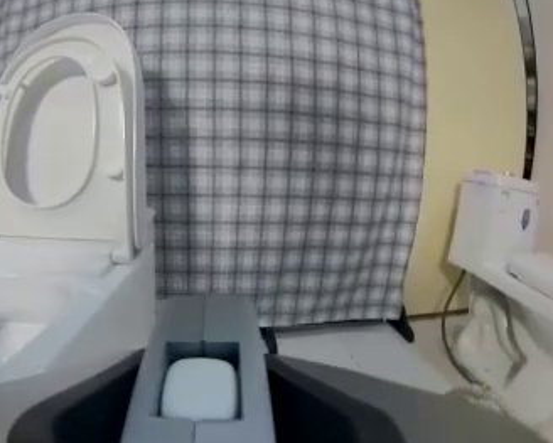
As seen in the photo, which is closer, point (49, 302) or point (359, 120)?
point (49, 302)

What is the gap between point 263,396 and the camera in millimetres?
65

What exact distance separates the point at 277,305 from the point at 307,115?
619 millimetres

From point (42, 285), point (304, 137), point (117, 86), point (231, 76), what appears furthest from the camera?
point (304, 137)

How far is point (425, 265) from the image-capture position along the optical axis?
964 millimetres

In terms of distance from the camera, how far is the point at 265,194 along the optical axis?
0.758 m

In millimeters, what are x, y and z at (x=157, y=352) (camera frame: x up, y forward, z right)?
(-43, 70, -37)

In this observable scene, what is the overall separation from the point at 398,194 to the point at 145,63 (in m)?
0.890

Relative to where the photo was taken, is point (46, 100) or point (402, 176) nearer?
point (46, 100)

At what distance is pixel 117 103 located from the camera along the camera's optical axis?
38.0 cm

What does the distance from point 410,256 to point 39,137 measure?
46.76 inches

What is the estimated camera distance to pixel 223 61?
2.079 ft

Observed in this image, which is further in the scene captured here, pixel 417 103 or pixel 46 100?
pixel 417 103

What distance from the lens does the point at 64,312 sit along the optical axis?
247mm

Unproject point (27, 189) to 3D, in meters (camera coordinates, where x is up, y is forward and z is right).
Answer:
(0.075, 0.368, -0.511)

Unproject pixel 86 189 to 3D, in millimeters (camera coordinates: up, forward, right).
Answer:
(63, 376, -340)

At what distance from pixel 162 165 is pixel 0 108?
43.2 centimetres

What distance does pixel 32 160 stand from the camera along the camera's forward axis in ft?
1.238

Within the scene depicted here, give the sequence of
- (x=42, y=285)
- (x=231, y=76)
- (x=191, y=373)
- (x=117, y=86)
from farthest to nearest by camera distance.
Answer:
(x=231, y=76) → (x=117, y=86) → (x=42, y=285) → (x=191, y=373)

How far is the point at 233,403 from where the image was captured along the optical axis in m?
0.063

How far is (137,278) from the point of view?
16.41 inches

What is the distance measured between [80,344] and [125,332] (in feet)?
0.476

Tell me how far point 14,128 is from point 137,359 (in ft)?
1.986
